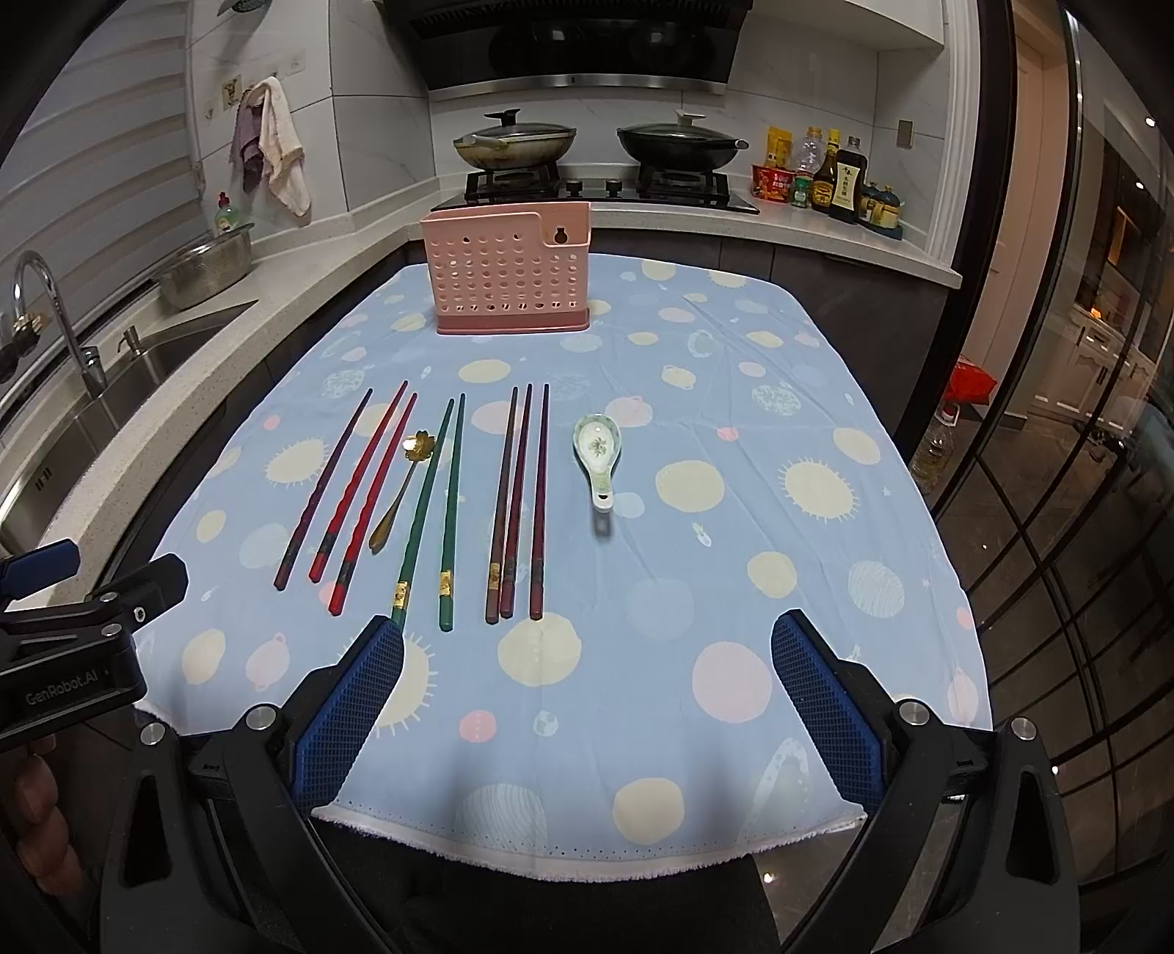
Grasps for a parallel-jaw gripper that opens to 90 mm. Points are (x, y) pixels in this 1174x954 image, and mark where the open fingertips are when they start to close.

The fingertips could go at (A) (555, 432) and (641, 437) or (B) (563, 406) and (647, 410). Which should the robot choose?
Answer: A

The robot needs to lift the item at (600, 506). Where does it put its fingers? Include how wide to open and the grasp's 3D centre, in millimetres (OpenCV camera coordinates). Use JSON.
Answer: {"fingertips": [[550, 441], [643, 451]], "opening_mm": 73, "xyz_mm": [5, -36, 352]}

